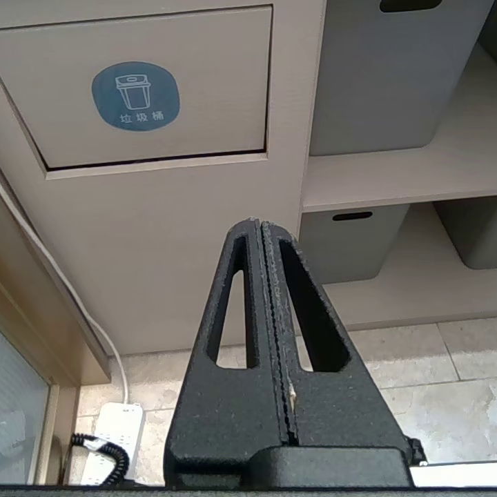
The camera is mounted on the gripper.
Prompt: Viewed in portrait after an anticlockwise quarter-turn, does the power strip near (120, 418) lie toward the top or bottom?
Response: Bottom

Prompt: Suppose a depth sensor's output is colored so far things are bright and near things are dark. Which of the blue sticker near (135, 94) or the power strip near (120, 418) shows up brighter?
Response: The power strip

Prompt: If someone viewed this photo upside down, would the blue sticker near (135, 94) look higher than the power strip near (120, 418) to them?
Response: No

